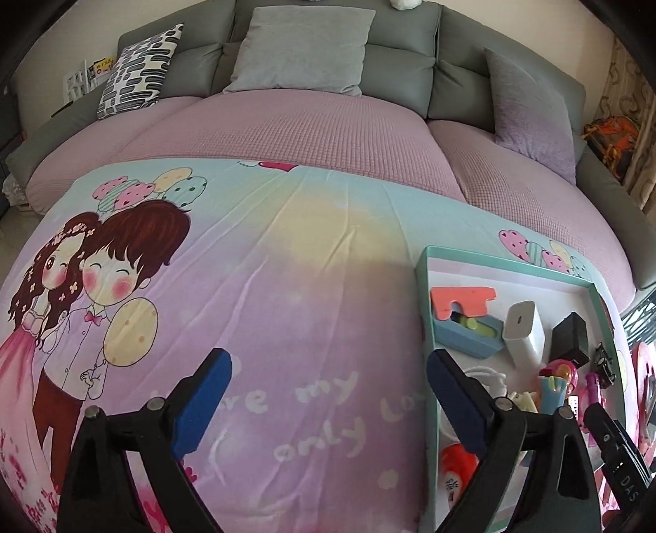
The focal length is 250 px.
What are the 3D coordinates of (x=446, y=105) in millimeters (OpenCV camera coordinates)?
(402, -558, 668)

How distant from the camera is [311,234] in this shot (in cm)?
23.8

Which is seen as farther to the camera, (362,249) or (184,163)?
(184,163)

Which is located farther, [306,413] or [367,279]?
[367,279]

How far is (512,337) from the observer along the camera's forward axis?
0.497 ft

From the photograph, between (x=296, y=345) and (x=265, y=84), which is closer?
(x=296, y=345)

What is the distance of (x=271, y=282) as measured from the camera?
0.20m

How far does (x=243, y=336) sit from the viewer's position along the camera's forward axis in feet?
0.57

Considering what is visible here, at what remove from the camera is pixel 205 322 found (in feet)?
0.58

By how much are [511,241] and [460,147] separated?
0.37 metres

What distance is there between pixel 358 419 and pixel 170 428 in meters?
0.13

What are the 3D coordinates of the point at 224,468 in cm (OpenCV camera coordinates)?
(-6.6, 12.7, 11.3)

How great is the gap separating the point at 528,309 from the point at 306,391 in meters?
0.19

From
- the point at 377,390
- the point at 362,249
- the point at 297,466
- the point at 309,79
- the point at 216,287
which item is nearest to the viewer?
the point at 297,466

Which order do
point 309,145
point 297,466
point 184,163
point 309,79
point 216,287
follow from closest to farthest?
point 297,466
point 216,287
point 184,163
point 309,145
point 309,79

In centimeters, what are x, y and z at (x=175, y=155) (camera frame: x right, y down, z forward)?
(-26.8, -20.0, 35.8)

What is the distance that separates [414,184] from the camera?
14.39 inches

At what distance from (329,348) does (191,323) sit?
0.355ft

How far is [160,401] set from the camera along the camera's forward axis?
0.202ft

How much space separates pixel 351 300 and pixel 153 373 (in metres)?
0.17

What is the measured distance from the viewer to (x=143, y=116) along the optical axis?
549 millimetres

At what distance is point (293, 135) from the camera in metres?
0.39

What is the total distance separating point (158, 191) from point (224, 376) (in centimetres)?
28.8
